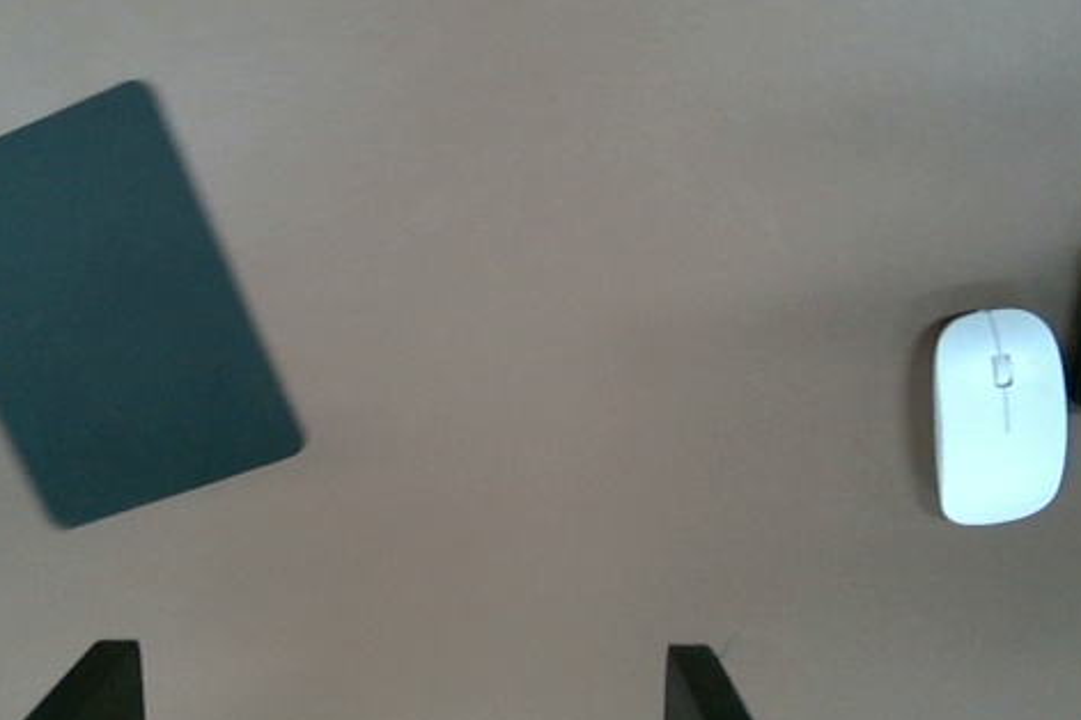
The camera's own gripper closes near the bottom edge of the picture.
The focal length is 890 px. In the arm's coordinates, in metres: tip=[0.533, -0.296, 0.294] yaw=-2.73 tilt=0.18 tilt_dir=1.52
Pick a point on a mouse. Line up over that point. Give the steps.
Mouse: at (997, 413)
Going straight down, the gripper lands at: (485, 334)
Gap right in the picture ≈ 0.246 m
Gap up in the picture ≈ -0.033 m
Picture right, in the arm's axes = (cos(yaw), sin(yaw)) = (cos(-2.73), sin(-2.73)) = (-0.916, -0.400)
Picture up, in the arm's axes = (-sin(yaw), cos(yaw)) = (0.400, -0.916)
Move = gap right × picture right + gap up × picture up = 0.246 × (-0.916, -0.400) + (-0.033) × (0.400, -0.916) = (-0.239, -0.068) m
Target = tip + move = (0.533, -0.296) + (-0.239, -0.068) = (0.294, -0.364) m
Length of the move = √((-0.239)² + (-0.068)²) = 0.248 m
Lined up to begin with (within 0.02 m)? 0.248 ≥ 0.02, so no
